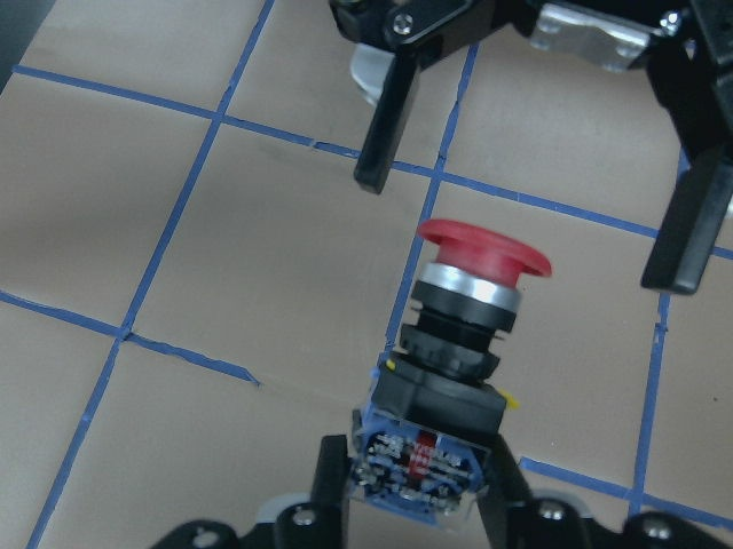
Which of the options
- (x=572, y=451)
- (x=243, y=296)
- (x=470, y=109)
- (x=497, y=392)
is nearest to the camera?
(x=497, y=392)

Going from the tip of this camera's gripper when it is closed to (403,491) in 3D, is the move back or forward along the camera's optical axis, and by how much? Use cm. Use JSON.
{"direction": "back", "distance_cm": 2.3}

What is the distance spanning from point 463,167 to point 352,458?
44.6 centimetres

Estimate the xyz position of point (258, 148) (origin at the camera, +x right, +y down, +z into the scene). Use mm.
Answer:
(-116, -134, 555)

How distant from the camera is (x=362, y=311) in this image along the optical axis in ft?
1.65

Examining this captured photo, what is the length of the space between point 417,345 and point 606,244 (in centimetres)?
44.3

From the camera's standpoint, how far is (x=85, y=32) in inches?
23.57

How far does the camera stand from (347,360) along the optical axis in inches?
19.24

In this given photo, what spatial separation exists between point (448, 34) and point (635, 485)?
1.443 feet

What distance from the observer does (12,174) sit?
0.55m

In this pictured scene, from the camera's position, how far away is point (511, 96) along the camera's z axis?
1.879 feet

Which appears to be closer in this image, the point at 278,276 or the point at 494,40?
the point at 278,276

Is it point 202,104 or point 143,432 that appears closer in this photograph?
point 143,432

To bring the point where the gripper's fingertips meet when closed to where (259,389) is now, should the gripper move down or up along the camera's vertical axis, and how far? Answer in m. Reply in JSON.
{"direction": "down", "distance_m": 0.045}

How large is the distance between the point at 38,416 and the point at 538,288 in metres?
0.47

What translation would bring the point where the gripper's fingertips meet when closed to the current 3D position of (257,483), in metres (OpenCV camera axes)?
(-0.109, 0.121, 0.297)

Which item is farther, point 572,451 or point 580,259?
point 580,259

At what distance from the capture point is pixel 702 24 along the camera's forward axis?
140mm

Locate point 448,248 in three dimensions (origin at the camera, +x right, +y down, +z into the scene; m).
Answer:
(0.021, -0.007, 0.141)

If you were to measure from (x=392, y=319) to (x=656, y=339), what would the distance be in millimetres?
247

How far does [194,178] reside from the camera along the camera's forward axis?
54.5 cm

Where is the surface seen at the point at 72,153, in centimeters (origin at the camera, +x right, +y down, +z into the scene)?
(-31.0, -12.9, 55.4)

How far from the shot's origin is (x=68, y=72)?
0.58m

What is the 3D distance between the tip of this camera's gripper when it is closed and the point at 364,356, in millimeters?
330

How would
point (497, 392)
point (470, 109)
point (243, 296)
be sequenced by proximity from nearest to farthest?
point (497, 392), point (243, 296), point (470, 109)

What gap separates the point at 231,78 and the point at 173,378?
0.33 m

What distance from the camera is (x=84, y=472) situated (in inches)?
18.11
